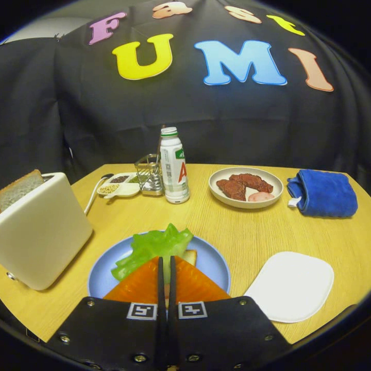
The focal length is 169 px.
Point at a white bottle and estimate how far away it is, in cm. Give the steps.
Position in the image: (173, 167)
Opposite edges: (160, 167), (185, 163)
Span in pixels = sqrt((185 - 160)^2 + (167 - 163)^2) = 25 px
Physical span ≈ 6.0 cm
Depth = focal length * physical span / span in pixels = 169 * 6.0 / 25 = 40.6 cm
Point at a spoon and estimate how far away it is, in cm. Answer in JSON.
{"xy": [94, 191], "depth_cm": 50.9}
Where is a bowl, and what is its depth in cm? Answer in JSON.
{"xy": [246, 186], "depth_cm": 44.5}
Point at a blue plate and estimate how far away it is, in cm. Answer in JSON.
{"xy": [215, 265], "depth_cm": 22.4}
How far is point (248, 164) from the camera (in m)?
0.681
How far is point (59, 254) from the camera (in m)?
0.240
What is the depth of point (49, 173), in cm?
83.6
